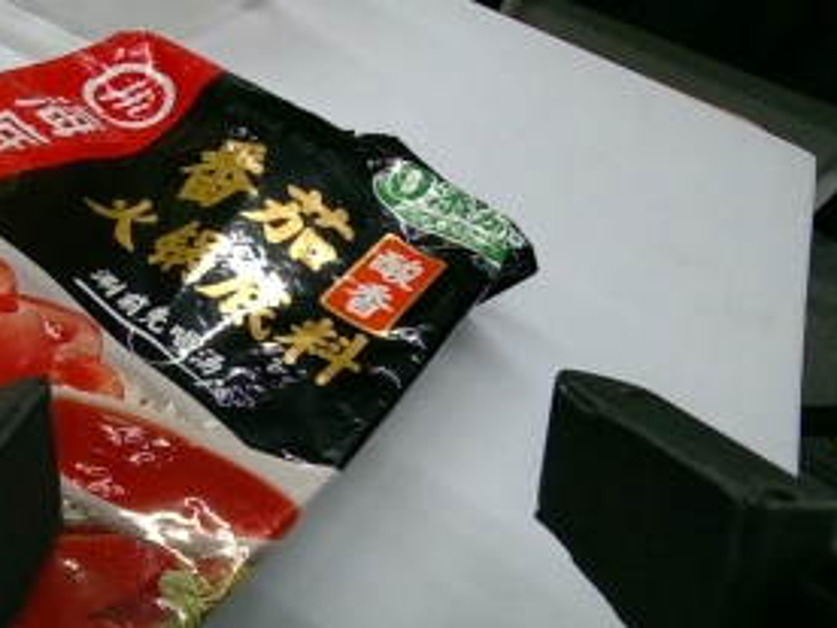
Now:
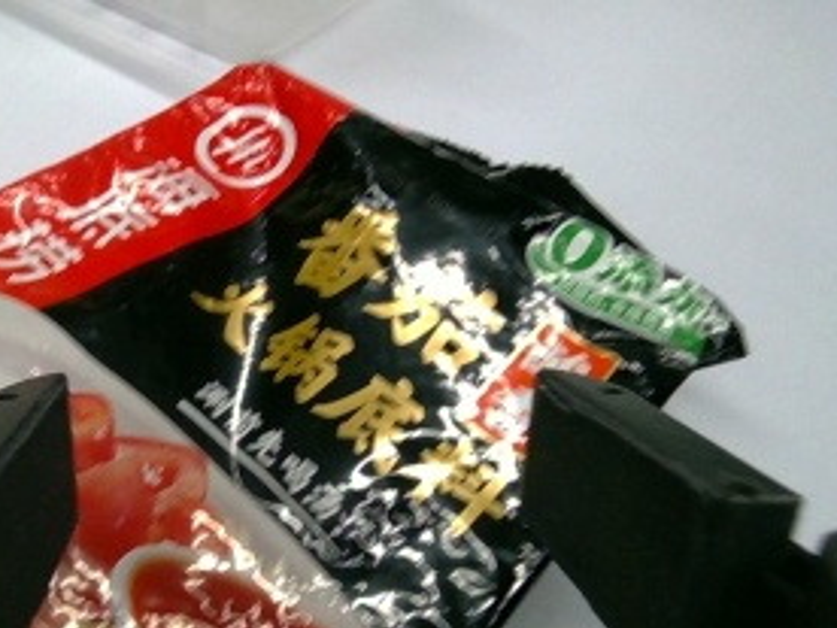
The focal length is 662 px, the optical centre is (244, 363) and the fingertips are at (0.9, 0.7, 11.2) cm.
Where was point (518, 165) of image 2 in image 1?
[364, 133]
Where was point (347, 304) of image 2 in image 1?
[224, 212]
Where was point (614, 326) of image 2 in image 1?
[441, 239]
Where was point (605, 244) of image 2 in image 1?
[431, 181]
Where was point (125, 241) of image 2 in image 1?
[19, 151]
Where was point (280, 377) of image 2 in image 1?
[166, 267]
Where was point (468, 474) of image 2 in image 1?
[329, 342]
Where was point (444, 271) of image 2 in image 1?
[305, 192]
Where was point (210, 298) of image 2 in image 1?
[101, 206]
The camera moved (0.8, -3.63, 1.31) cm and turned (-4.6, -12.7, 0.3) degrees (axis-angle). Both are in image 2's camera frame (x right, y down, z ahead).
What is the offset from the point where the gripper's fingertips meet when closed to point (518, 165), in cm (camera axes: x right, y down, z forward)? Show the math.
In image 1: (364, 133)
Lens distortion: small
Corrected for the turn = (364, 133) rotated by (4.6, 12.7, -0.3) degrees = (530, 52)
Disparity in y = 52 - 165 = -113 px
Pixels from centre = 52 - 363 = -311 px
Depth = (focal length · move down - pixels from centre · move ahead) / disparity = (662 · (-3.63) - (-311) · 1.31) / (-113) = (-2403.06 - (-407.41)) / (-113) = -1995.65 / (-113) = 17.7 cm
Right of the camera = (x - centre x) · depth / focal length = (518 - 244) · 17.7 / 662 = 7.3 cm
Down from the camera = (y - centre y) · depth / focal length = (165 - 363) · 17.7 / 662 = -5.3 cm
From the fingertips = (right, down, depth) - fingertips = (7.3, -5.3, 17.7) - (0.9, 0.7, 11.2) = (6.4, -6.0, 6.5) cm
Between the fingers? no
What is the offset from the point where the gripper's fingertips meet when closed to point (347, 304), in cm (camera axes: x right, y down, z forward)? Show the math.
In image 1: (224, 212)
Lens distortion: small
Corrected for the turn = (224, 212) rotated by (4.6, 12.7, -0.3) degrees = (373, 151)
Disparity in y = 151 - 304 = -153 px
Pixels from centre = 151 - 363 = -212 px
Depth = (focal length · move down - pixels from centre · move ahead) / disparity = (662 · (-3.63) - (-212) · 1.31) / (-153) = (-2403.06 - (-277.72)) / (-153) = -2125.34 / (-153) = 13.9 cm
Right of the camera = (x - centre x) · depth / focal length = (347 - 244) · 13.9 / 662 = 2.2 cm
Down from the camera = (y - centre y) · depth / focal length = (304 - 363) · 13.9 / 662 = -1.2 cm
From the fingertips = (right, down, depth) - fingertips = (2.2, -1.2, 13.9) - (0.9, 0.7, 11.2) = (1.3, -1.9, 2.7) cm
Between the fingers? no
